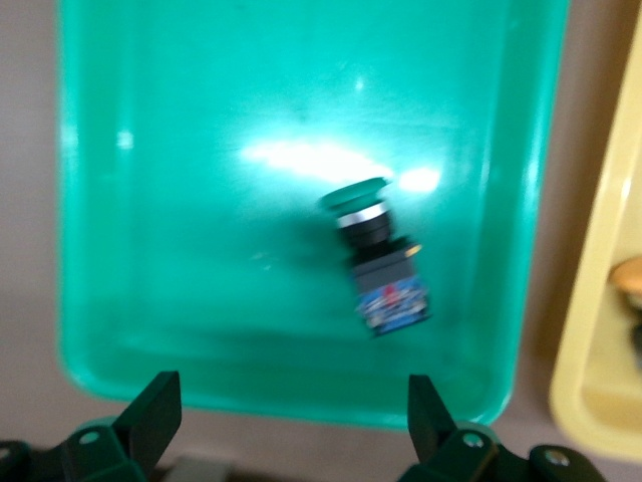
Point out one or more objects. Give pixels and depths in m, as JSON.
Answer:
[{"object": "green tray", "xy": [201, 201], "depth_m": 0.226}]

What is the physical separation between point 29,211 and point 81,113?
0.252ft

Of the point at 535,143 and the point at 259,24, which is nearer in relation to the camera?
the point at 535,143

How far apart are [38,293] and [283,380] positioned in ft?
0.531

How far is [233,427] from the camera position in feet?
0.798

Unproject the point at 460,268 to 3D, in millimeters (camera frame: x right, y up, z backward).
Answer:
(79, -15, -224)

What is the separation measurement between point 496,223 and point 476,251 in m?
0.020

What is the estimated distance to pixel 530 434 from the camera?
0.233 meters

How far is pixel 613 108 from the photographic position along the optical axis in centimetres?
20.8

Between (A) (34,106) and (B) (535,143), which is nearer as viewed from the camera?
(B) (535,143)

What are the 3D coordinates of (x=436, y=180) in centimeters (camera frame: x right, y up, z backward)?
(6.4, 3.5, -21.9)

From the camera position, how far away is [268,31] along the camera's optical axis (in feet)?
0.698

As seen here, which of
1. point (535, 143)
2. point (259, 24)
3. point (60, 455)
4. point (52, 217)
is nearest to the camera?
point (60, 455)

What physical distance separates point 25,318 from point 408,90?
27.0cm

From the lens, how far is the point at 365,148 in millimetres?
218

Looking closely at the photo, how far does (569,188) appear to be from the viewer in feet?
0.702

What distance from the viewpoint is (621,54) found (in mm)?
204

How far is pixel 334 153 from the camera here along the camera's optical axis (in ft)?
0.720
